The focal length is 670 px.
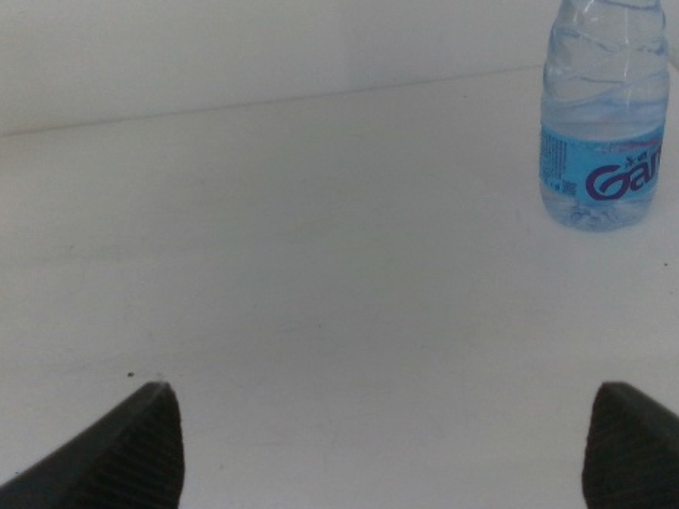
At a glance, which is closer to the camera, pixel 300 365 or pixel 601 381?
pixel 601 381

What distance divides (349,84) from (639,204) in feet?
1.020

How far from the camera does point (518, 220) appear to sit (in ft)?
1.357

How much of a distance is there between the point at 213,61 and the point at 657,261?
1.356 ft

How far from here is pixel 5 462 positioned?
0.321m

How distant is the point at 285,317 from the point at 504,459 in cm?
14.4

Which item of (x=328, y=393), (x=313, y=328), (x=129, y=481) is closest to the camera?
(x=129, y=481)

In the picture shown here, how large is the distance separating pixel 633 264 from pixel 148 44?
0.448 meters

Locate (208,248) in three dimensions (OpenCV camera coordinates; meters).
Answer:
(-0.086, -0.004, 0.439)

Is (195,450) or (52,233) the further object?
(52,233)

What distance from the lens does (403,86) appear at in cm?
59.6

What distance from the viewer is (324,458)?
0.973 feet

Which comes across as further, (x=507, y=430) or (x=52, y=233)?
(x=52, y=233)

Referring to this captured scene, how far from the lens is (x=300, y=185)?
1.590 feet

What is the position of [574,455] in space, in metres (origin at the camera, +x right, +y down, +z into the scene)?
(0.099, 0.084, 0.280)

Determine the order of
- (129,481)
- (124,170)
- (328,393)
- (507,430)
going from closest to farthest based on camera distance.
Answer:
(129,481) → (507,430) → (328,393) → (124,170)

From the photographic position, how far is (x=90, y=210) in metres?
0.499

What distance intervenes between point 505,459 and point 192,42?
46.1cm

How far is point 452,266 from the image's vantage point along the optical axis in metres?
0.388

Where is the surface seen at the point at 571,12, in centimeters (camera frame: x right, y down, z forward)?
(11.6, -12.1, 33.5)

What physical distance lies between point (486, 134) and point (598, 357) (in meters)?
0.233

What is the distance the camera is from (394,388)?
0.322 metres

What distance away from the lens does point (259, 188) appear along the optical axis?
1.612ft
